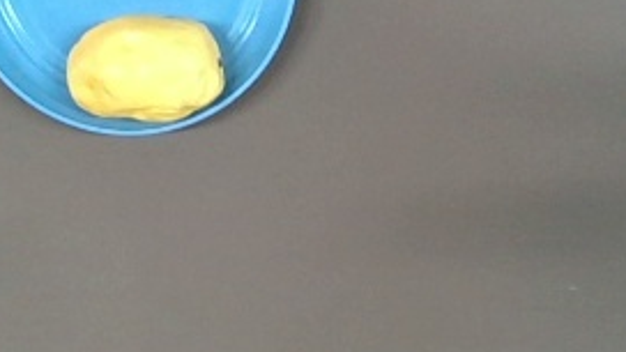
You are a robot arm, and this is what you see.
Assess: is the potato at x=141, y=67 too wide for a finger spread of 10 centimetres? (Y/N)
N.
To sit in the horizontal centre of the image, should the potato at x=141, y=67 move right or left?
Right.
